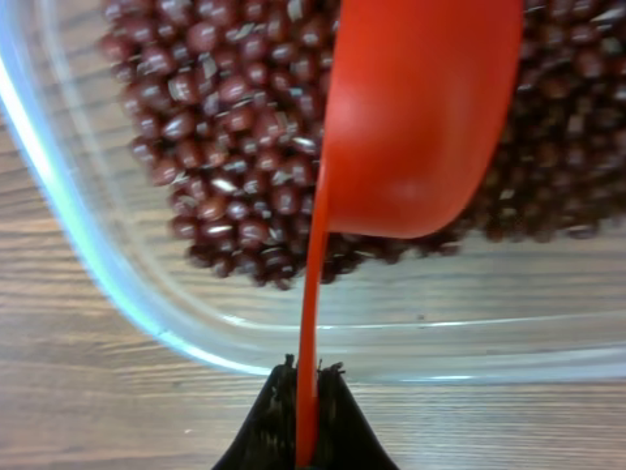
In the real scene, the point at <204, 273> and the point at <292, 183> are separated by 3.8 in, point to point.
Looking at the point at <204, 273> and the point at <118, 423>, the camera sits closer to the point at <204, 273>.
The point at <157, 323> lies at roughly 8.2 in from the camera.
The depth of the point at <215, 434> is 9.6 in.
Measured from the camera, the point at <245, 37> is 3.8 in away.
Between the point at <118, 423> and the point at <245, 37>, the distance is 9.8 in.
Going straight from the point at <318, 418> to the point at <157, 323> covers 6.3 in.
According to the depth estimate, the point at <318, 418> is 2.7 in from the camera.
